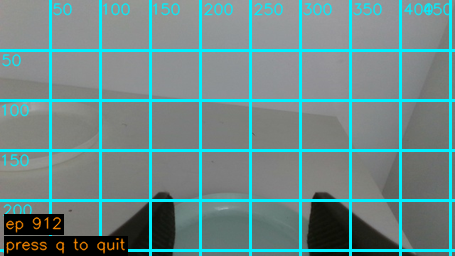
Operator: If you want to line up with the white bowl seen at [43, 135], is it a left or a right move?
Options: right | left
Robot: left
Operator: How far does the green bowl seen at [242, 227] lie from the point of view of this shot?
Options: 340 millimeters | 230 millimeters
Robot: 340 millimeters
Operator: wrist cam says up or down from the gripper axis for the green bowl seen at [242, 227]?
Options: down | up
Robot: down
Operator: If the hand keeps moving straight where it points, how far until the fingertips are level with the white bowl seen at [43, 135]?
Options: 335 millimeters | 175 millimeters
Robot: 335 millimeters
